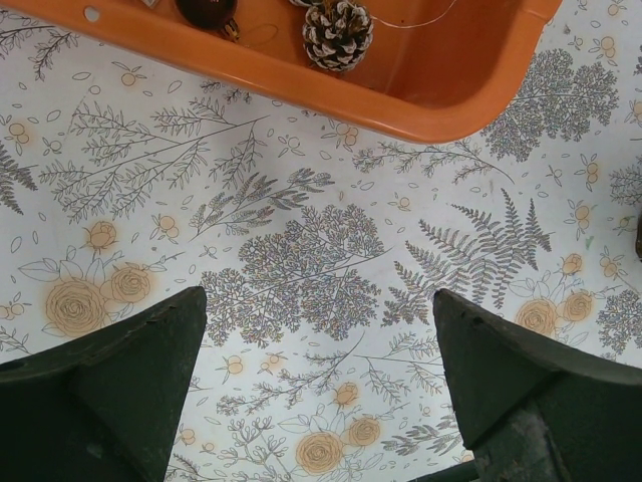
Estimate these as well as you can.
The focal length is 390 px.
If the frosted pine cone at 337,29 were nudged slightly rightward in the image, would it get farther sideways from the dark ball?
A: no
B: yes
B
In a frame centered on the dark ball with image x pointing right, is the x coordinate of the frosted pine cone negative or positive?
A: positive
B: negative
A
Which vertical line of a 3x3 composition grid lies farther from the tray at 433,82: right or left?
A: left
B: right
A
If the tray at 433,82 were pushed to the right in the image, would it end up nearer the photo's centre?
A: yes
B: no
B
